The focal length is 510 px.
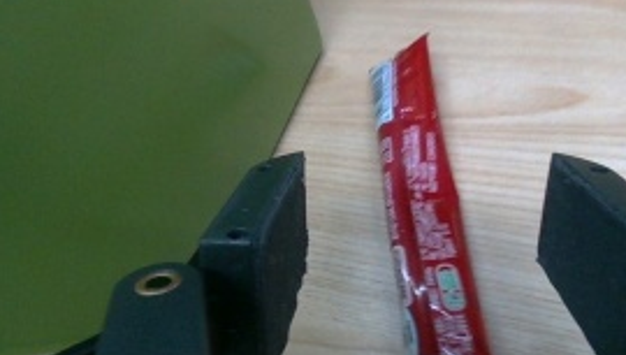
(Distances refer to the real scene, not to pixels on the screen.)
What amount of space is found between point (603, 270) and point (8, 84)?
0.101 m

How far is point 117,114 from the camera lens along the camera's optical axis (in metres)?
0.112

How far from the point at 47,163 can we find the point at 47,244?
0.051 ft

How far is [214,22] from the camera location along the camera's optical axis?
13.8cm

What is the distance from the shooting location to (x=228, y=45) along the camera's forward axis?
0.145 meters

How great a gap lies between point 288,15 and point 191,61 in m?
0.056

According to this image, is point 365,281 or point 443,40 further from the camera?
point 443,40

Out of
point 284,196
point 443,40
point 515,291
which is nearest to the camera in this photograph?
point 284,196

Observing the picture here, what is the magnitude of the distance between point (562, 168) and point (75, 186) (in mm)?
93

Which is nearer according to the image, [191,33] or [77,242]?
[77,242]

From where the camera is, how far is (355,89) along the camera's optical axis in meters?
0.190

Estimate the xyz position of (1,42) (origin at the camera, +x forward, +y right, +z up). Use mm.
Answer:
(88, -50, 22)

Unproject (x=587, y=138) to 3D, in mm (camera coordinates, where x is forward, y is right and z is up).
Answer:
(151, 87, 13)

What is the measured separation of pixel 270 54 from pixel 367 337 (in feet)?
0.306

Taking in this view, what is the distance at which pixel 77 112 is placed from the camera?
103mm

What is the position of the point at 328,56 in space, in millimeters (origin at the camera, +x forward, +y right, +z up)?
(205, 7, 49)

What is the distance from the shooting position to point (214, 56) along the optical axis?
0.140 meters

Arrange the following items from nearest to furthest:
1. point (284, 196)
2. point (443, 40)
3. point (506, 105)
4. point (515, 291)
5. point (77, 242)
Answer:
point (284, 196) → point (77, 242) → point (515, 291) → point (506, 105) → point (443, 40)

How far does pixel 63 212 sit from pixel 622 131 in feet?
0.505

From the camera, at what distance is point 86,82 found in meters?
0.104

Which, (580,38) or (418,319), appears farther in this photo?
(580,38)

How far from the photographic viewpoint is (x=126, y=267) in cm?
12.1

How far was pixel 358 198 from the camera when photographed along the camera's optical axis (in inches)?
6.30
